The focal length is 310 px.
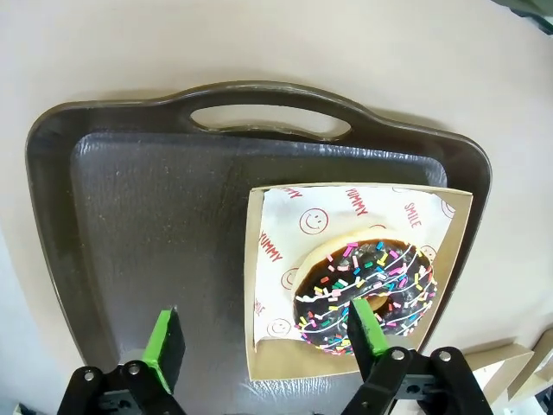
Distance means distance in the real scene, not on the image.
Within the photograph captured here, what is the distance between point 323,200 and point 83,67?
168mm

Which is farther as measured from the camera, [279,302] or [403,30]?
[279,302]

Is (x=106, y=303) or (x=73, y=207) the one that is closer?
(x=73, y=207)

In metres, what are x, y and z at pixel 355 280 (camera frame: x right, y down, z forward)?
(0.046, 0.037, 0.166)

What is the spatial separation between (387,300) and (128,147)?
18.3 centimetres

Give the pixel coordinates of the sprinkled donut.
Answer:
(367,295)

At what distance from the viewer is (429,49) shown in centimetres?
16.3

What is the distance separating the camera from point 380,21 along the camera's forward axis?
0.155 metres

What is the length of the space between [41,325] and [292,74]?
12.04 inches

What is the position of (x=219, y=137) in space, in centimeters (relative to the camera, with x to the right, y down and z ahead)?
(-3.0, -4.3, 17.3)

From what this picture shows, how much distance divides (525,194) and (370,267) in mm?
184

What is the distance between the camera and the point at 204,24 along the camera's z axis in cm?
15.1

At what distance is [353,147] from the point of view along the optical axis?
0.595ft

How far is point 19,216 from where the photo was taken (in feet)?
0.607

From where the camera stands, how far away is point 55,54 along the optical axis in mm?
145

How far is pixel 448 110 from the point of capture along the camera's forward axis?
18.0 cm

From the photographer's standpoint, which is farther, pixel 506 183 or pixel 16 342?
pixel 16 342

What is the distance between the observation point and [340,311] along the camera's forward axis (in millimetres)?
174
